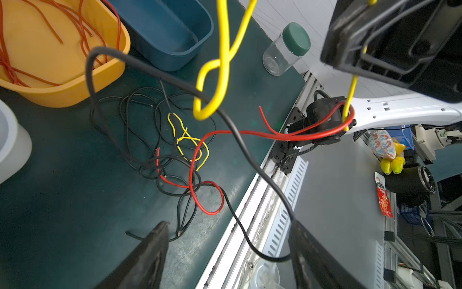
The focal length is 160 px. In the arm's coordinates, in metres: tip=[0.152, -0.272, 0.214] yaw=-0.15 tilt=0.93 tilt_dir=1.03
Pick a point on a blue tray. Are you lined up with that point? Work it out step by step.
Blue tray: at (169, 26)
Spot straight below the gripper: (168, 215)
Gap right in the image ≈ -0.046 m
Gap up in the image ≈ 0.371 m
Image right, in the arm's axes = (cos(yaw), sin(yaw)) = (cos(-0.15), sin(-0.15)) = (0.989, -0.149)
Image up, in the arm's axes = (-sin(yaw), cos(yaw)) = (0.149, 0.989)
Move = gap right × image right + gap up × image up = -0.046 × (0.989, -0.149) + 0.371 × (0.149, 0.989) = (0.010, 0.374) m
New position = tip + move = (0.152, -0.272) + (0.010, 0.374) = (0.162, 0.102) m
Length of the move = √(0.010² + 0.374²) = 0.374 m
Lined up (within 0.02 m)? 0.374 ≥ 0.02, so no
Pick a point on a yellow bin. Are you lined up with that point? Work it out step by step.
Yellow bin: at (52, 60)
Spot straight below the gripper: (168, 215)
Gap right in the image ≈ -0.201 m
Gap up in the image ≈ 0.210 m
Image right, in the arm's axes = (cos(yaw), sin(yaw)) = (cos(-0.15), sin(-0.15)) = (0.989, -0.149)
Image up, in the arm's axes = (-sin(yaw), cos(yaw)) = (0.149, 0.989)
Move = gap right × image right + gap up × image up = -0.201 × (0.989, -0.149) + 0.210 × (0.149, 0.989) = (-0.167, 0.238) m
New position = tip + move = (0.152, -0.272) + (-0.167, 0.238) = (-0.015, -0.034) m
Length of the move = √((-0.167)² + 0.238²) = 0.291 m
Lined up (within 0.02 m)? 0.291 ≥ 0.02, so no
